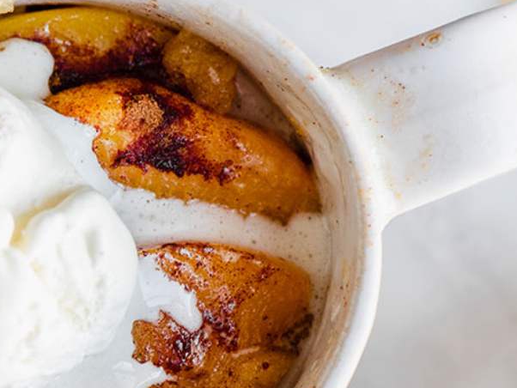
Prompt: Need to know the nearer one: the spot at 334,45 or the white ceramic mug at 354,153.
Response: The white ceramic mug at 354,153.

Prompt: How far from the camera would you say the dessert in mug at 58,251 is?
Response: 264 millimetres.

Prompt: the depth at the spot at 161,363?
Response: 283 millimetres.

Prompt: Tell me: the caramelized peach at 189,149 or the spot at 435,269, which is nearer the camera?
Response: The caramelized peach at 189,149.

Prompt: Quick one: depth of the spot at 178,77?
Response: 286 millimetres.

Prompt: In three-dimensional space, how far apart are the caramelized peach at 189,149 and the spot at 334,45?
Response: 54 millimetres.

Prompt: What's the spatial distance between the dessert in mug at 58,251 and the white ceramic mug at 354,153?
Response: 46 millimetres.

